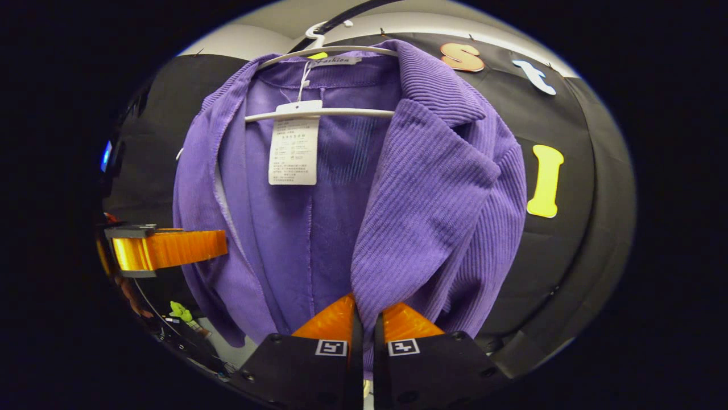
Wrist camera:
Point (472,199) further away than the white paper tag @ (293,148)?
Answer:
no
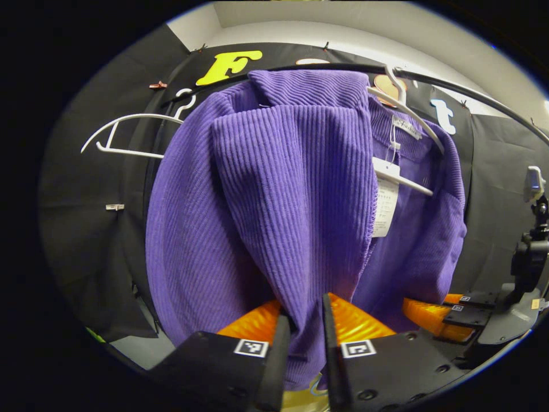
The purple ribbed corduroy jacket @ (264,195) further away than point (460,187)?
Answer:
no
